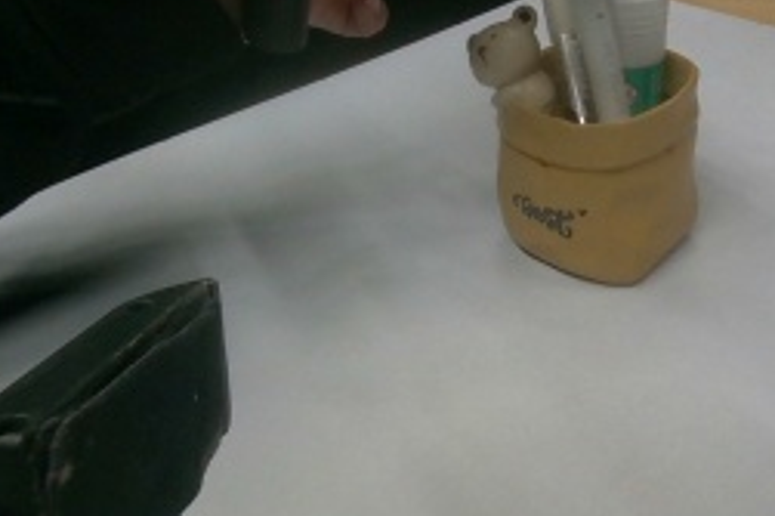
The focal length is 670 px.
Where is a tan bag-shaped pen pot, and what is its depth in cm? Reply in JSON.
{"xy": [597, 180], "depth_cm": 24.5}
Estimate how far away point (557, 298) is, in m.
0.280
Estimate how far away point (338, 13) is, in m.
0.262
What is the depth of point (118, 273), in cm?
36.1
